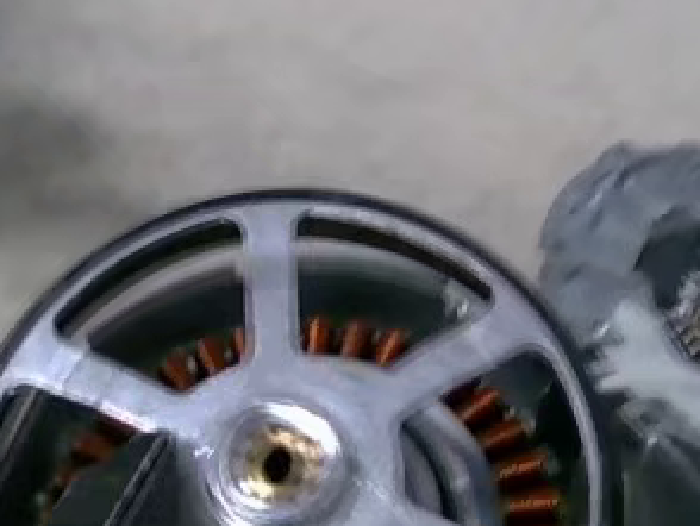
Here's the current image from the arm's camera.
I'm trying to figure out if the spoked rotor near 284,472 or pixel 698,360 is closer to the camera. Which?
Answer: The nearer one is the spoked rotor near 284,472.
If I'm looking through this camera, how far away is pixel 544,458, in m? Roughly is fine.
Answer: It's roughly 0.13 m from the lens.
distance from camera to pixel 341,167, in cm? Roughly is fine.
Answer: It's 21 cm away.
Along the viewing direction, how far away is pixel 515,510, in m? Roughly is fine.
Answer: Somewhere near 0.12 m.
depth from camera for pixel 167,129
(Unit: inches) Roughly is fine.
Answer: It's 9 in away.
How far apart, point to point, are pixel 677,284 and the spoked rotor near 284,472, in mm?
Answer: My estimate is 80 mm.
